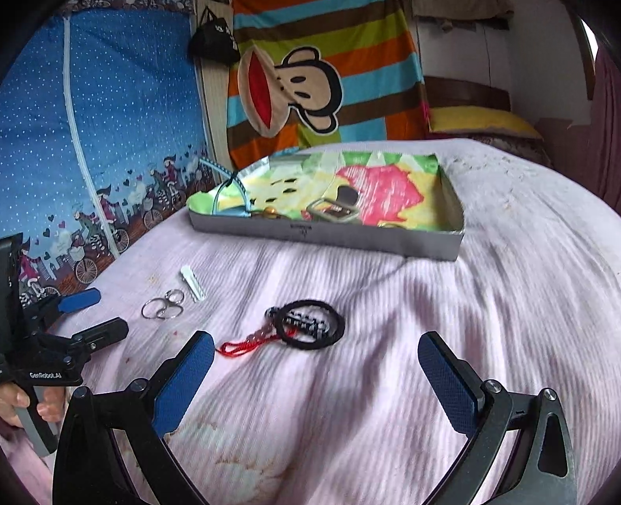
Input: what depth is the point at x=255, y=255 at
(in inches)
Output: 10.1 in
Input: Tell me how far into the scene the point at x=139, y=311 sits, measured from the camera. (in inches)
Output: 7.7 in
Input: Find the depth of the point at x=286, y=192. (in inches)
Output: 15.2 in
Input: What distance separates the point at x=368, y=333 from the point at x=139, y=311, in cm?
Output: 21.7 cm
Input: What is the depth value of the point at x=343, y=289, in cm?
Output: 21.1 cm
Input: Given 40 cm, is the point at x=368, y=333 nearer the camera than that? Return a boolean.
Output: True
